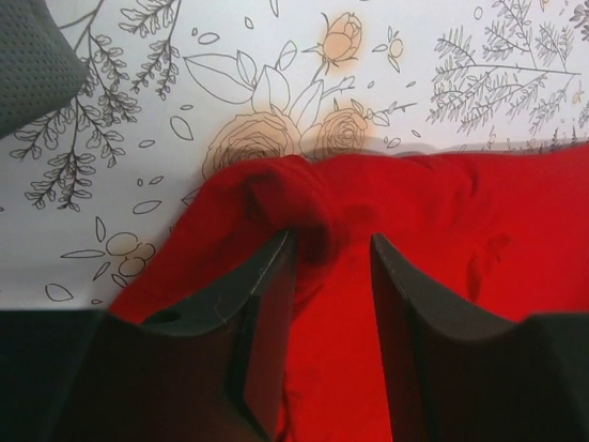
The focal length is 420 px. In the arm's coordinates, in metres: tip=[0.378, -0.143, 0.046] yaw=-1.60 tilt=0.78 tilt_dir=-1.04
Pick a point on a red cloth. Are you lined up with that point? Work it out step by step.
Red cloth: at (516, 232)
Spot straight below the gripper: (324, 236)
Error right in the picture: about 0.202 m
Error up in the picture: about -0.094 m
Picture right, in the arm's axes = (cos(yaw), sin(yaw)) = (cos(-1.60), sin(-1.60)) = (-0.029, -1.000)
Picture up, in the arm's axes = (-sin(yaw), cos(yaw)) = (1.000, -0.029)
Move = error right * picture right + error up * picture up = 0.202 * (-0.029, -1.000) + (-0.094) * (1.000, -0.029) = (-0.100, -0.199) m
Goal = tip + move = (0.378, -0.143) + (-0.100, -0.199) = (0.278, -0.342) m
Length of the move = sqrt((-0.100)^2 + (-0.199)^2) = 0.223 m
Lined up (within 0.02 m)? 0.223 >= 0.02, so no
